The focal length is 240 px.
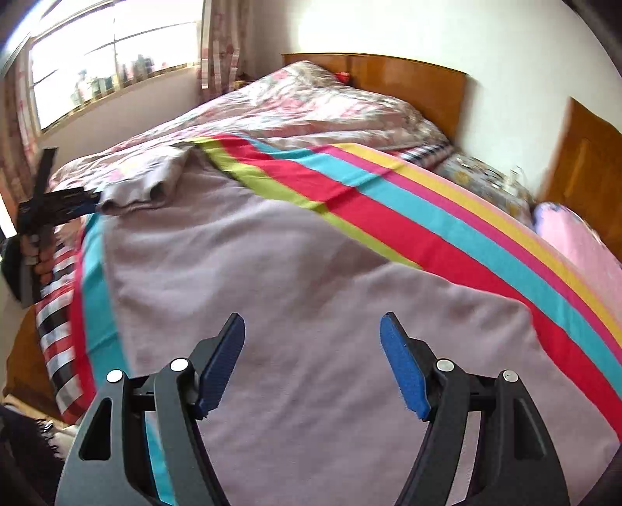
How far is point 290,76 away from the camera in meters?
1.316

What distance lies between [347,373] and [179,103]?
2.309 meters

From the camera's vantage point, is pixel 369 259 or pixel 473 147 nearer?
pixel 369 259

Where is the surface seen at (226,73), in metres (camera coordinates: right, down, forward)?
(-0.757, -1.587, 1.516)

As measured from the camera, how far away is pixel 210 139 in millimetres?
440

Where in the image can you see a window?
(108, 58)

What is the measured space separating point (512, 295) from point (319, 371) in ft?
0.754

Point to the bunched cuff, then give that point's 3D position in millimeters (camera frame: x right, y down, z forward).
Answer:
[144, 190], at (-258, -100, 287)

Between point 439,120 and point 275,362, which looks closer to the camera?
point 275,362

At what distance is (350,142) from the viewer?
2.850ft

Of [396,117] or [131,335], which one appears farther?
[396,117]

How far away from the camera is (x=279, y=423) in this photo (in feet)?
0.429

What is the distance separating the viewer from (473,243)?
0.257 m

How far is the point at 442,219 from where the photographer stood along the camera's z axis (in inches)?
11.35

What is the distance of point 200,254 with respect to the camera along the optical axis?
0.221 meters

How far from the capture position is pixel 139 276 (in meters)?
0.207

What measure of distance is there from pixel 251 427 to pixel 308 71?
5.933 feet

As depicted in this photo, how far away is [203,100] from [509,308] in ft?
7.775

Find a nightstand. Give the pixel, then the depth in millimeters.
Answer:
(482,183), 860 millimeters

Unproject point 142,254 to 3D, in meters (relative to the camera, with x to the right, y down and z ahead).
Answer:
(-0.198, -0.003, 0.225)
